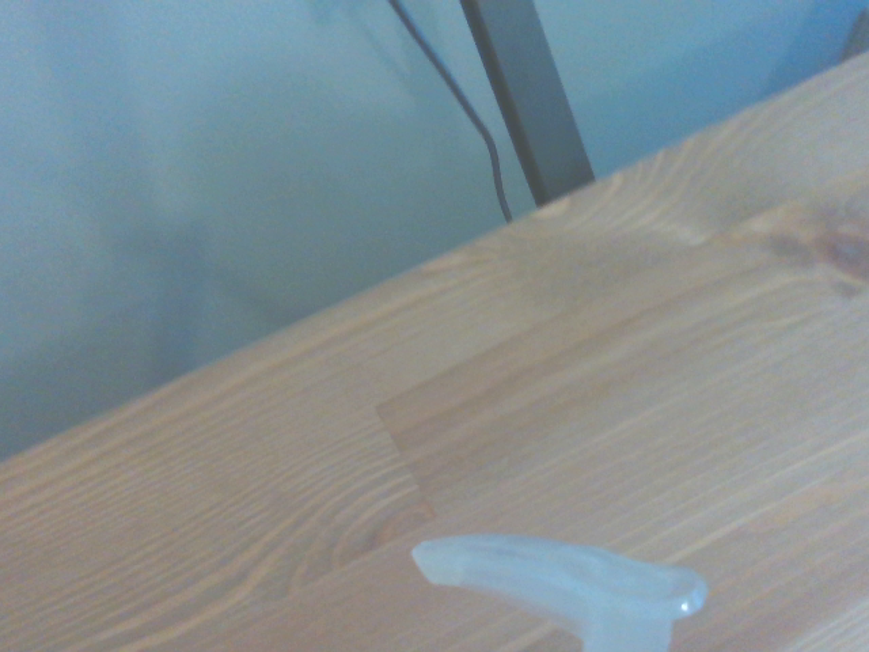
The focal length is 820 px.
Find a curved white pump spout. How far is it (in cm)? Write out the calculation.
Location: (619, 603)
Opposite edges: (414, 559), (677, 619)
Size in pixels = sqrt((677 - 414)^2 + (619 - 559)^2) = 270 px
True size ≈ 8.0 cm
Depth = focal length * true size / size in pixels = 820 * 8.0 / 270 = 24.3 cm
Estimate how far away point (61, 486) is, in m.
0.274
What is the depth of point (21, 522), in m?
0.269
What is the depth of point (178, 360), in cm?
77.2
